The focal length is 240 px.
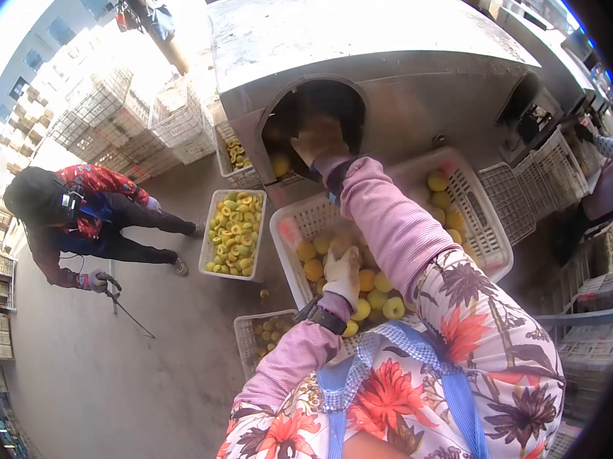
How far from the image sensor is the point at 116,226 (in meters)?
0.924

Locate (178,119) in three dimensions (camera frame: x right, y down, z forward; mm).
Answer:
(-896, -802, 1373)

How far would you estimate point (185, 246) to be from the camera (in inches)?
61.94

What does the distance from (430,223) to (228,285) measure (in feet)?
4.616

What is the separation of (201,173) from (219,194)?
60.3 centimetres

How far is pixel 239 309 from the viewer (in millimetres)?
1393

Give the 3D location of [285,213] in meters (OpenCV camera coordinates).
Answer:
(-0.044, -0.035, 0.498)

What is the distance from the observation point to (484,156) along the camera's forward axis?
2.480 feet

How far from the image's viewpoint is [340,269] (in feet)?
1.264

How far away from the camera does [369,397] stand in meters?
0.196

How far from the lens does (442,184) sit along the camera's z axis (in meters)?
0.604

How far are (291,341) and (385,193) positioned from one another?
0.249 m

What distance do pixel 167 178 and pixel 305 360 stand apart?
2121mm

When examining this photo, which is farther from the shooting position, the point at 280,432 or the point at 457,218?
the point at 457,218

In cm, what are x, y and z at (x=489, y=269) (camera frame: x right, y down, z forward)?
(50.2, 10.5, 48.9)

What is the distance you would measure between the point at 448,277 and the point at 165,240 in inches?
74.57

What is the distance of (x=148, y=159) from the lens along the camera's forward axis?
64.31 inches

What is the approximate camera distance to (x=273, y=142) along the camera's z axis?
0.442 meters

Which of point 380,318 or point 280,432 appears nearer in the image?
point 280,432

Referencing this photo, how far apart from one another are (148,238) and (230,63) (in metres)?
1.847
